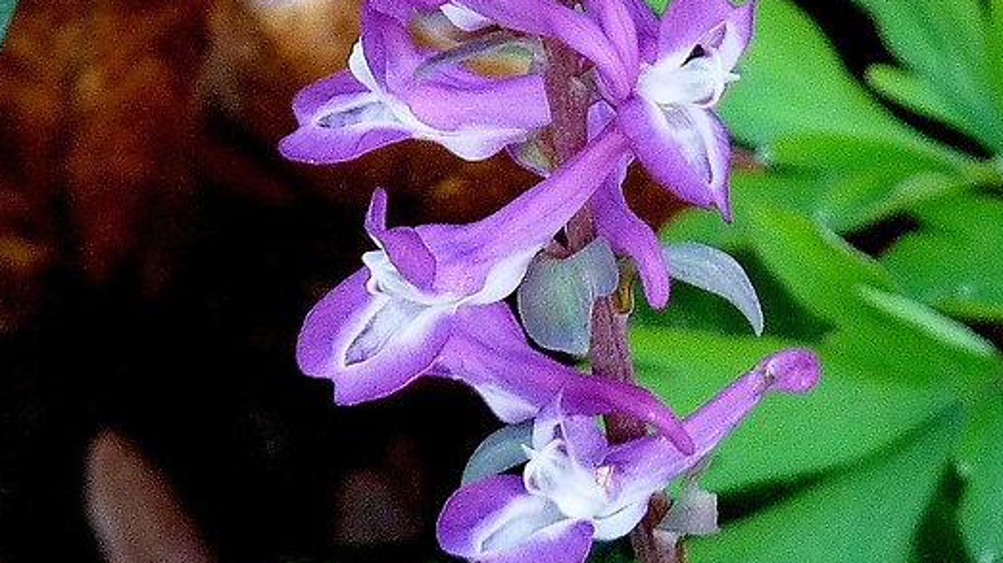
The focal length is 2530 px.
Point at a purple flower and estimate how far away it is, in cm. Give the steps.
Pixel: (588, 483)
Edges: (450, 552), (815, 360)
Size in the image = sqrt((815 - 450)**2 + (552 - 360)**2) = 412 px
Actual size ~ 2.4 cm
Distance from the camera = focal length * actual size / size in the image = 2530 * 2.4 / 412 = 14.7 cm
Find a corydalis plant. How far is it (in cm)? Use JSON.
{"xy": [567, 97], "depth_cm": 14.4}
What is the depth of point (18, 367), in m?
0.233
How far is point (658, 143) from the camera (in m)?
0.140
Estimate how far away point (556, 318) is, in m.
0.143
